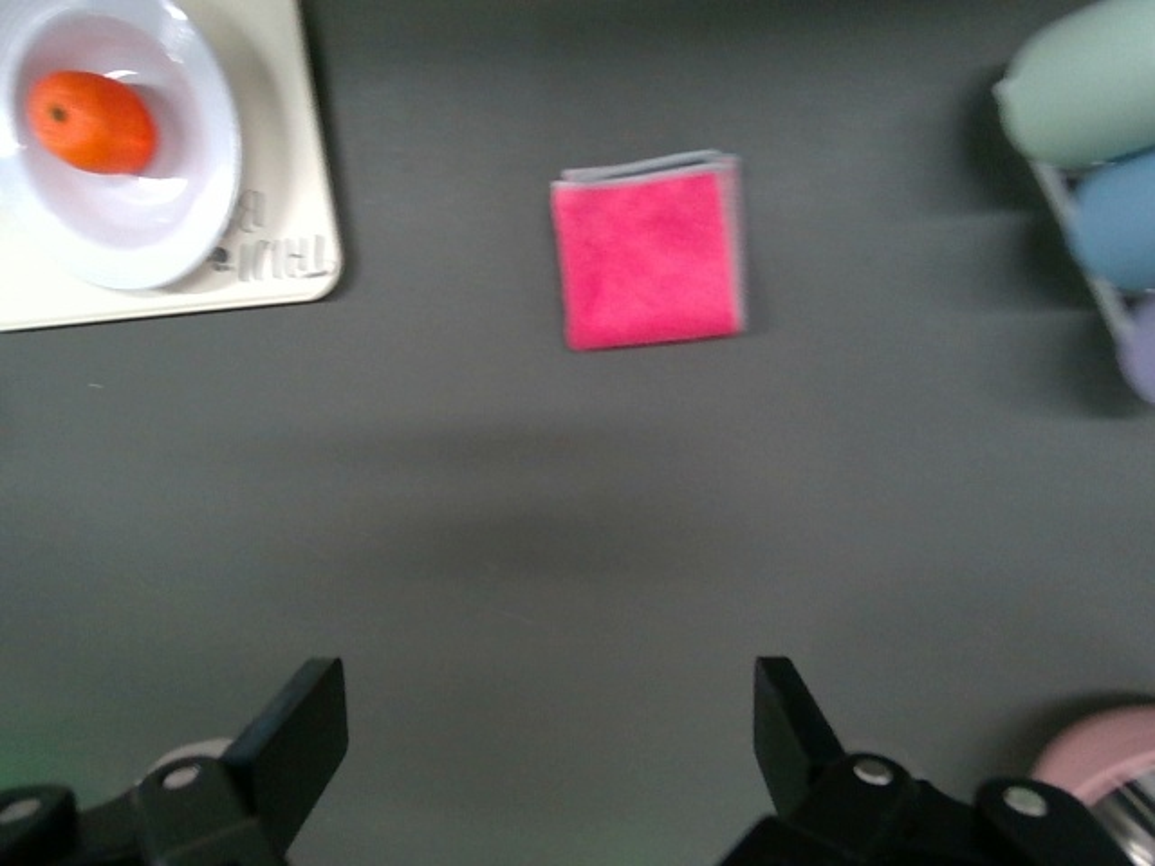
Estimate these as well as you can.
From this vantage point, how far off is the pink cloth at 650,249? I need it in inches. 18.4 inches
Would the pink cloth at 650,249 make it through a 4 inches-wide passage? No
